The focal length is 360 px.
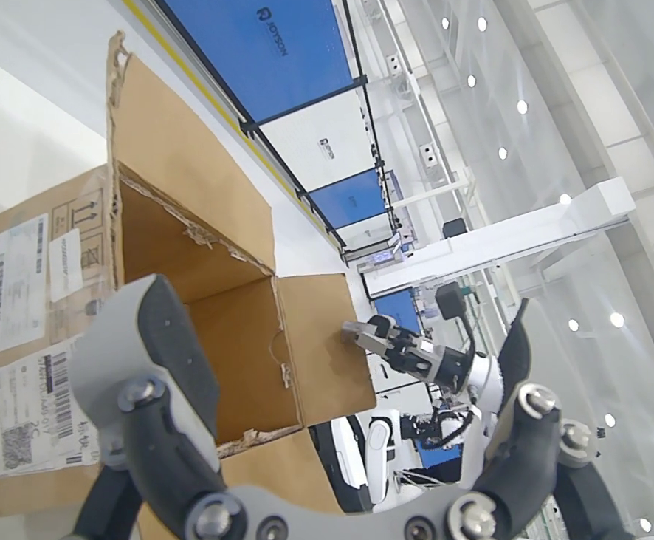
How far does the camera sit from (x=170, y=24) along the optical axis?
7.344ft

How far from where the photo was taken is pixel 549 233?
5.136m

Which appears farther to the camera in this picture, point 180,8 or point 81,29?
point 180,8

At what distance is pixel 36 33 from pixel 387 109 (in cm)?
596.7

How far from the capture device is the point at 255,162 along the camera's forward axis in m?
3.298

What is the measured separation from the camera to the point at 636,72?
4.187m

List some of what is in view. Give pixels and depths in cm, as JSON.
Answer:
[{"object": "box", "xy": [193, 244], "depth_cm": 41.3}]

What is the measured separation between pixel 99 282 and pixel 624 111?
618.1cm

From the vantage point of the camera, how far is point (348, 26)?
2439 mm

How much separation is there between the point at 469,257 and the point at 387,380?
3.211 meters

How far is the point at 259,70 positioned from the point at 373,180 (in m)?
2.081

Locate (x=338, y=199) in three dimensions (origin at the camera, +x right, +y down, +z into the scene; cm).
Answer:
(15.8, -93.1, 467.9)

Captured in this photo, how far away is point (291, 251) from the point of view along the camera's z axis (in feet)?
11.812

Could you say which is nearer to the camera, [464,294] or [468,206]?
[464,294]

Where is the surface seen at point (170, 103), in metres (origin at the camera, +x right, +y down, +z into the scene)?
(-0.158, -0.169, 0.367)

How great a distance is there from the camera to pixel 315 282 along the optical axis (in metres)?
0.540

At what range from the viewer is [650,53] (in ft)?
12.617

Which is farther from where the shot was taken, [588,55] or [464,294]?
[588,55]
